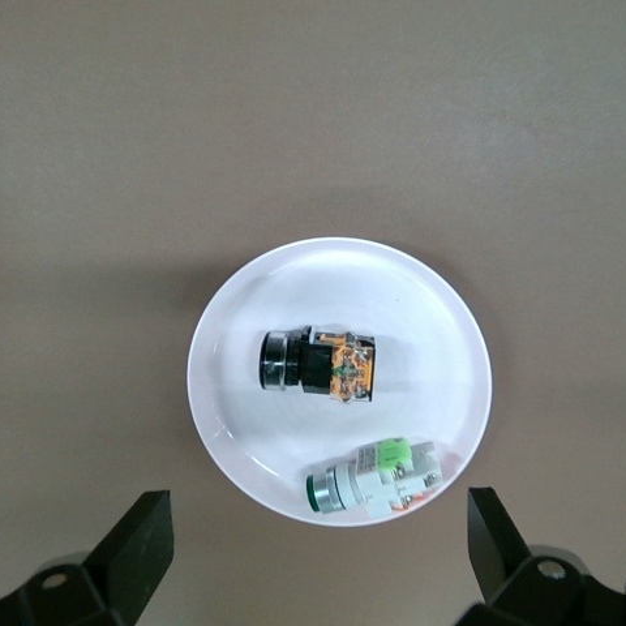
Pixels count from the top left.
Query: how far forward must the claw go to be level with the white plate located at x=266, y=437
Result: Approx. 16.4 centimetres
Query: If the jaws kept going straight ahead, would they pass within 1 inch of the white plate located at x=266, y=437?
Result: No
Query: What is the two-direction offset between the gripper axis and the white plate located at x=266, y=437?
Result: 4.4 centimetres to the left, then 4.0 centimetres down
